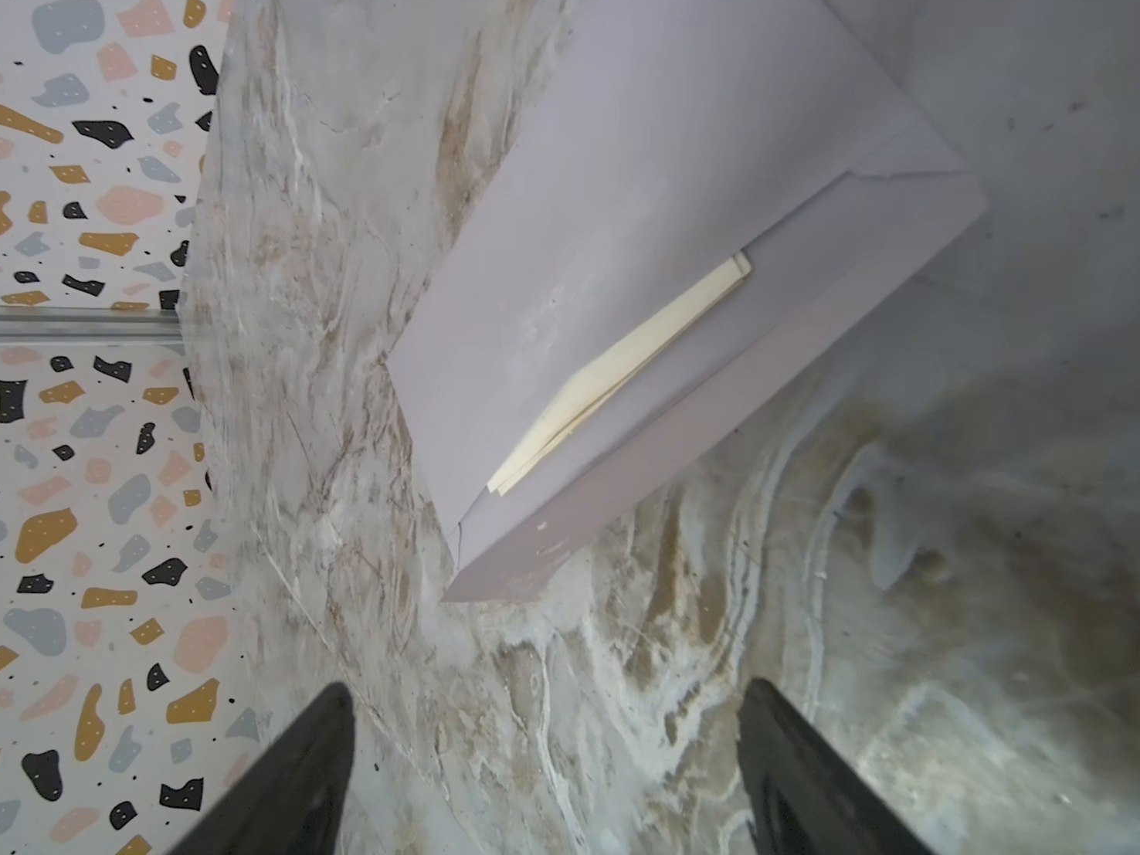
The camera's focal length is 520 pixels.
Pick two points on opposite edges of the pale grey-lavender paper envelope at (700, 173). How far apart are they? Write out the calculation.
True size ≈ 21.7 cm
Opposite edges: (406, 421), (859, 40)
Size in pixels = √((859 − 406)² + (421 − 40)²) = 592 px
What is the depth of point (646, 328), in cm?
15.7
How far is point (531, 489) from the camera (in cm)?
20.1
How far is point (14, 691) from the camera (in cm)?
53.8
